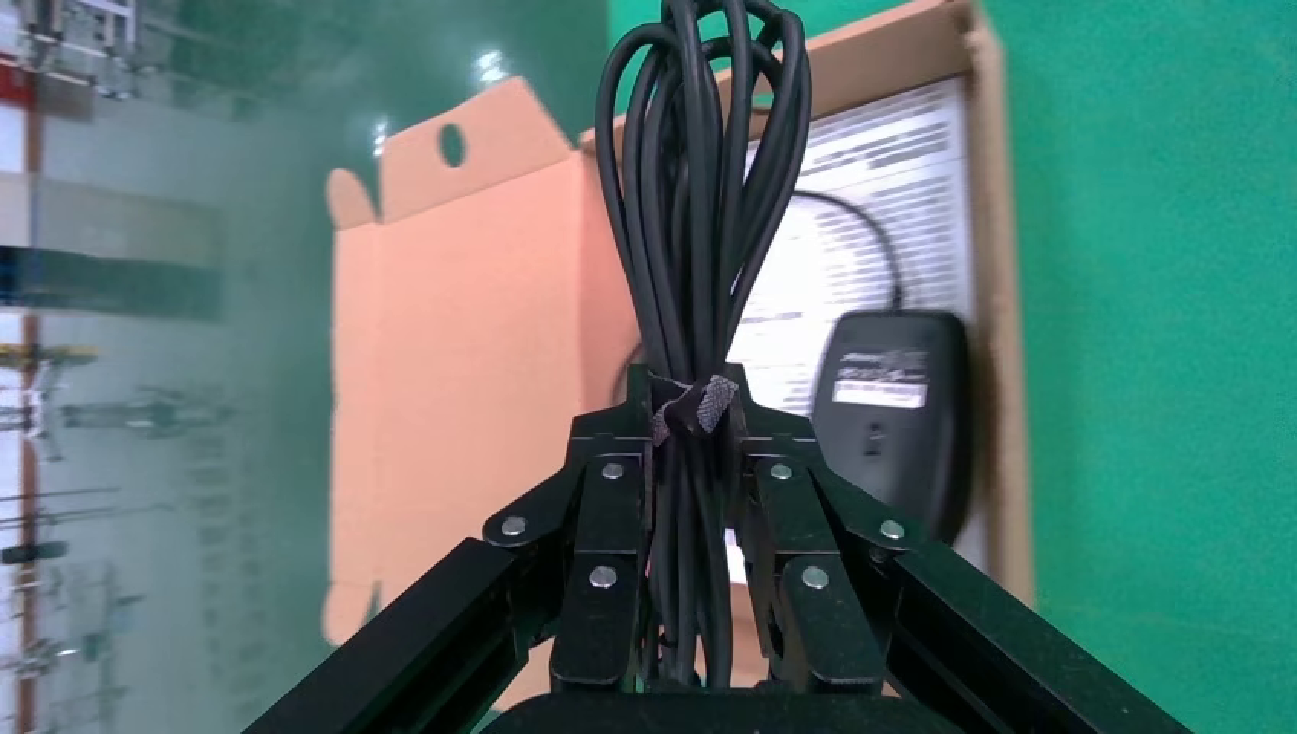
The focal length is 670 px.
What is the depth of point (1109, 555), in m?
0.211
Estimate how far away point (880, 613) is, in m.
0.105
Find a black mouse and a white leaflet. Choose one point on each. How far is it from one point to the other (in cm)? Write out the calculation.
Black mouse: at (893, 416), depth ≈ 22.6 cm
White leaflet: at (906, 170), depth ≈ 24.8 cm
Gap across the image ≈ 9.2 cm
Depth gap = 24.8 - 22.6 = 2.2 cm
Straight-line distance = √(gap across the image² + depth gap²) = √(9.2² + 2.2²) = 9.5 cm
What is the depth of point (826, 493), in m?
0.118
